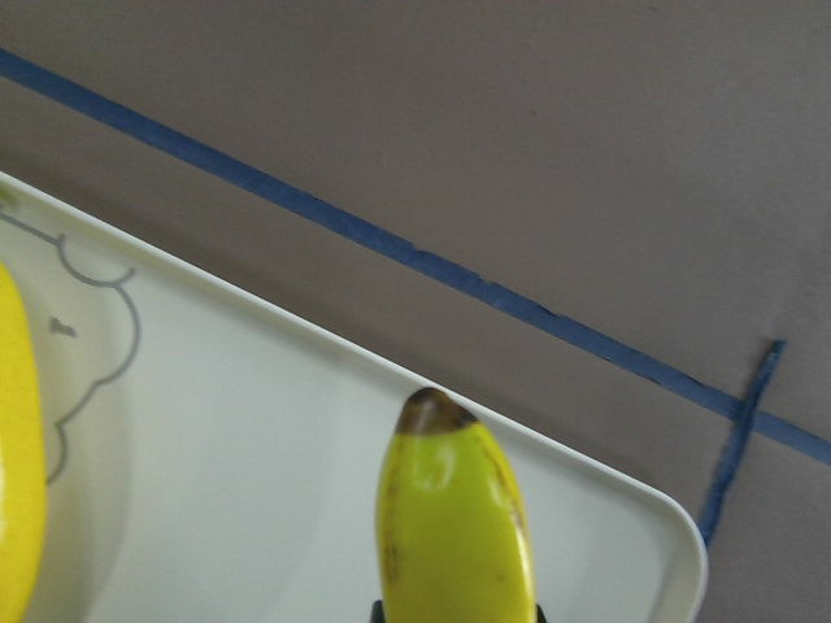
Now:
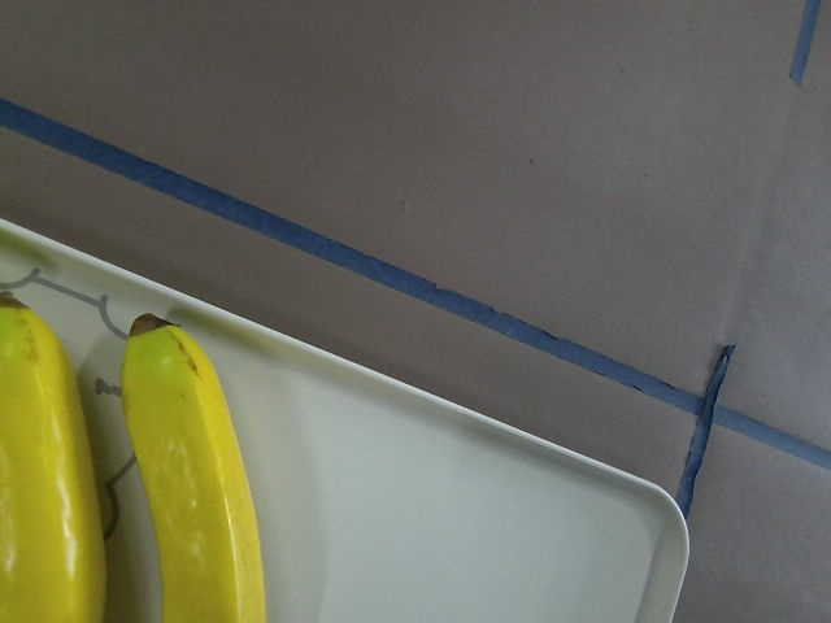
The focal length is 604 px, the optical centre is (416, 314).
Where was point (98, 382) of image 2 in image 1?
[52, 321]
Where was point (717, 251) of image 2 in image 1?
[769, 226]
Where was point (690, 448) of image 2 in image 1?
[720, 457]
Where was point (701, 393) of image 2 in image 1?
[738, 394]
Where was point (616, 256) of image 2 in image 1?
[636, 225]
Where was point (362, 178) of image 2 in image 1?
[339, 126]
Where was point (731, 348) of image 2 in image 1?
[781, 344]
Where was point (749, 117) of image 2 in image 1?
[822, 70]
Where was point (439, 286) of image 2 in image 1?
[418, 247]
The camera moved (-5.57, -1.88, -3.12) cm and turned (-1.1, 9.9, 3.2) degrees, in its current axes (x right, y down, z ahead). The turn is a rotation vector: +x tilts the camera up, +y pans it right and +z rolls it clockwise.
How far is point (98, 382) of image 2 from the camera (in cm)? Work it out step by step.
Match in image 1: (52, 321)
Lens distortion: small
With the camera's turn undone = (52, 321) rotated by (1.1, -9.9, -3.2) degrees = (-108, 336)
Disparity in x = -108 − 98 = -206 px
Pixels from centre = -108 − 416 = -524 px
Depth = (focal length × move right − pixels from centre × move ahead) ÷ disparity = (604 × (-5.57) − (-524) × (-3.12)) ÷ (-206) = (-3364.28 − 1634.88) ÷ (-206) = -4999.16 ÷ (-206) = 24.3 cm
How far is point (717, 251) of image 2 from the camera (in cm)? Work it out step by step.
Match in image 1: (769, 226)
Lens distortion: small
With the camera's turn undone = (769, 226) rotated by (1.1, -9.9, -3.2) degrees = (636, 206)
Disparity in x = 636 − 717 = -81 px
Pixels from centre = 636 − 416 = 220 px
Depth = (focal length × move right − pixels from centre × move ahead) ÷ disparity = (604 × (-5.57) − 220 × (-3.12)) ÷ (-81) = (-3364.28 − (-686.4)) ÷ (-81) = -2677.88 ÷ (-81) = 33.1 cm
